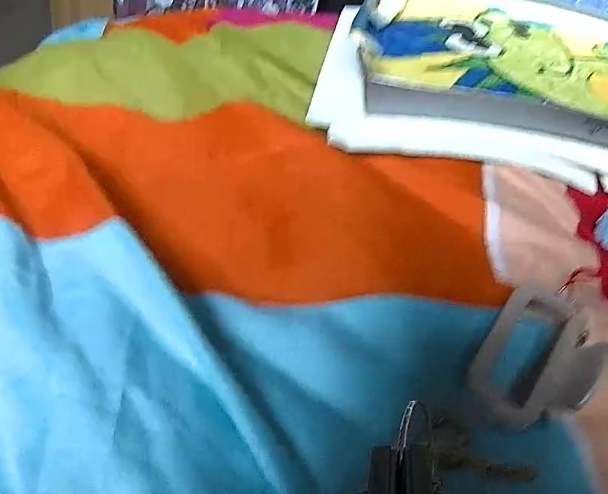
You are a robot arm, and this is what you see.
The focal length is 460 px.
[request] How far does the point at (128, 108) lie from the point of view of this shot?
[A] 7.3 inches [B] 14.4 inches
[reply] [B] 14.4 inches
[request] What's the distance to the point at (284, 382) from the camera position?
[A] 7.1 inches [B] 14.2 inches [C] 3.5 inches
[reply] [A] 7.1 inches
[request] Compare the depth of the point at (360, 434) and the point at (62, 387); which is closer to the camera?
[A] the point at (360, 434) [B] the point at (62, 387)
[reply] [B] the point at (62, 387)
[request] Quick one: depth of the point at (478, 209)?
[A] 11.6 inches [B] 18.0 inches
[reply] [A] 11.6 inches
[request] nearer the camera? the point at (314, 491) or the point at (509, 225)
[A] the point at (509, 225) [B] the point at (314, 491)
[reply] [B] the point at (314, 491)
